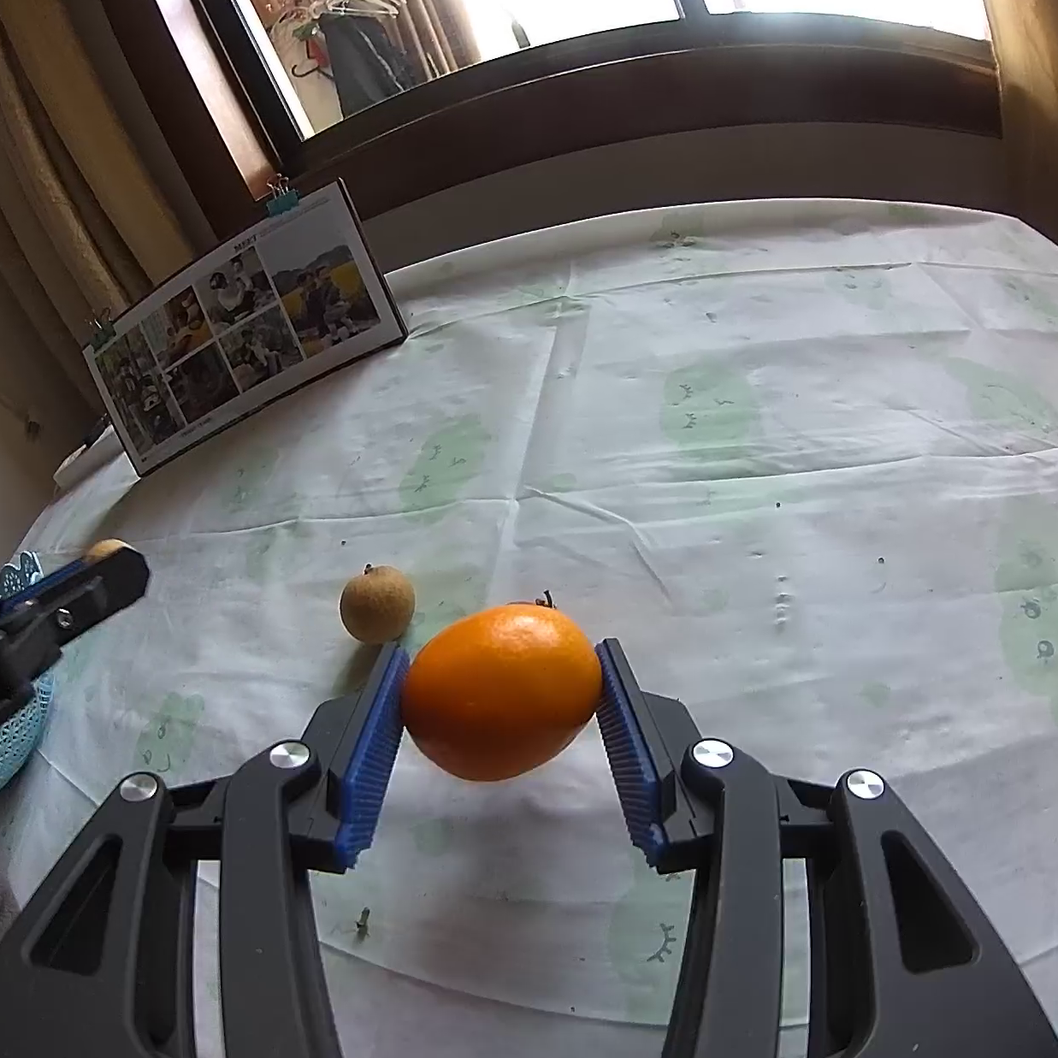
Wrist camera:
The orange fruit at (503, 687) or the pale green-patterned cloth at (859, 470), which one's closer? the orange fruit
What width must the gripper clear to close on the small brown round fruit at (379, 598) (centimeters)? 2.6 centimeters
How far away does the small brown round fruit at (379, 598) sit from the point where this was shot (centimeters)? 17.5 centimeters
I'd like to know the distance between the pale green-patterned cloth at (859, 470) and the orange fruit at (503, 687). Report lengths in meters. 0.154 meters
